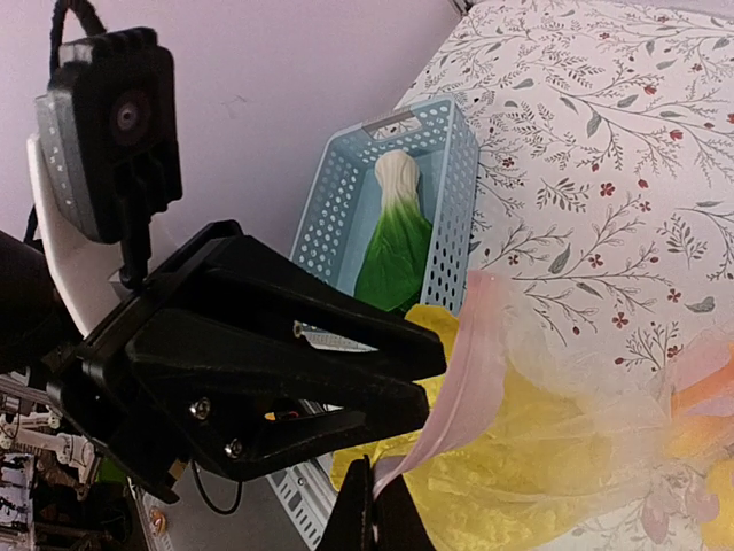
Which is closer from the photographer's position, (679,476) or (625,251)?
(679,476)

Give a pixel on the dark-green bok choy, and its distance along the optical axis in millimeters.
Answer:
[396, 235], 409 millimeters

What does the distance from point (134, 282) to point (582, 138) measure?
440 millimetres

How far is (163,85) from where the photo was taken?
8.9cm

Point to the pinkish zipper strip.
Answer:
(459, 390)

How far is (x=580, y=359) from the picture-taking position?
0.302 meters

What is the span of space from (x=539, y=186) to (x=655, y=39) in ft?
0.906

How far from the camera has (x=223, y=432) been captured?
0.108m

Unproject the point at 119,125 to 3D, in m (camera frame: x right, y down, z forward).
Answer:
(-0.062, -0.037, 0.080)

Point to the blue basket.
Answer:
[333, 217]

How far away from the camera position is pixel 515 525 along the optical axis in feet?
0.835

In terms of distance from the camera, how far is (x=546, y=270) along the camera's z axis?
35.6cm

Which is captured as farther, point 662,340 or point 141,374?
point 662,340

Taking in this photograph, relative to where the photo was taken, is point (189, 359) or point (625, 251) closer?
point (189, 359)

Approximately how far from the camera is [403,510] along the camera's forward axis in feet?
0.222

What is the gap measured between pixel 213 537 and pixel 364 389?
2.033 feet

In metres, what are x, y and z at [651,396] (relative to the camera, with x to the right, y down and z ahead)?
(0.230, 0.100, 0.249)

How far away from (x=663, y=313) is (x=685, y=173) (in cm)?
14.5

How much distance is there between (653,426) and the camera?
0.776 feet

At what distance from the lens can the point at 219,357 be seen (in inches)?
3.65
